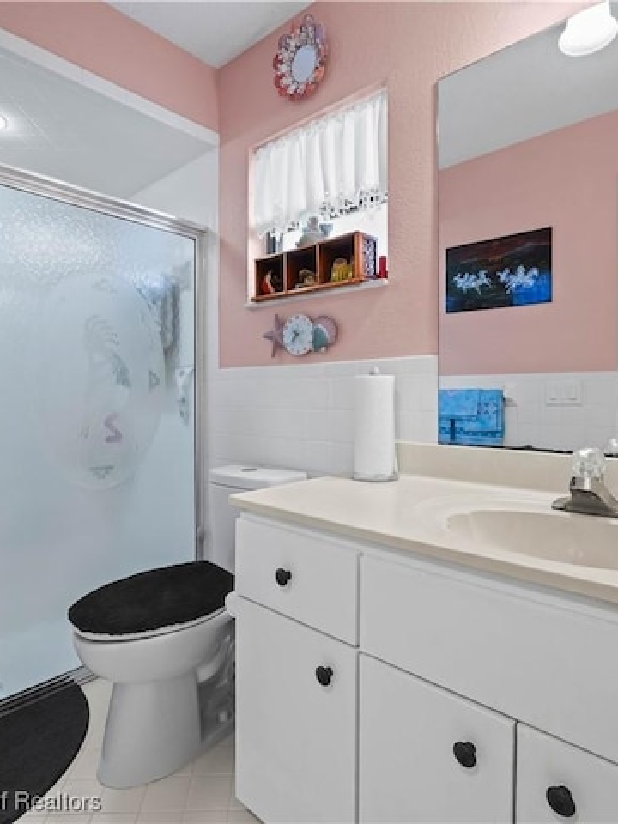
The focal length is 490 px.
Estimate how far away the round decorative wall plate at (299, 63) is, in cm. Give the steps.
Opposite edges: (304, 15), (304, 98)
Real span ~ 29.6 cm
Span in the image = 98 - 15 = 83 px
Distance from the camera = focal length * real span / span in the image = 490 * 29.6 / 83 = 174.7 cm
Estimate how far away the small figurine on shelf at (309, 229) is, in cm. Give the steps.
Opposite edges: (311, 215), (311, 245)
Real span ~ 10.6 cm
Span in the image = 245 - 215 = 30 px
Distance from the camera = focal length * real span / span in the image = 490 * 10.6 / 30 = 173.1 cm
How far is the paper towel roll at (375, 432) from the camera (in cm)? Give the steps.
Opposite edges: (375, 370), (375, 481)
Real span ~ 32.4 cm
Span in the image = 481 - 370 = 111 px
Distance from the camera = focal length * real span / span in the image = 490 * 32.4 / 111 = 143.0 cm
